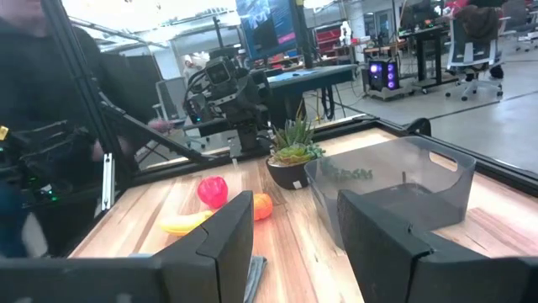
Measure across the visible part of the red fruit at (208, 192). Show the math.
Real span ≈ 5.9 cm
Opposite edges: (197, 192), (227, 192)
Span in the image = 227 - 197 = 30 px
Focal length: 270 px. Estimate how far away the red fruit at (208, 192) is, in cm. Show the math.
Depth = focal length · real span / span in the image = 270 · 5.9 / 30 = 53.1 cm
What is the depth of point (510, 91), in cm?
338.6
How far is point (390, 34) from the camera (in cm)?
443.7
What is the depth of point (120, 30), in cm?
409.6
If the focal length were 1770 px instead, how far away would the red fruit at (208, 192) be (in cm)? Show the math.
Depth = focal length · real span / span in the image = 1770 · 5.9 / 30 = 348.1 cm
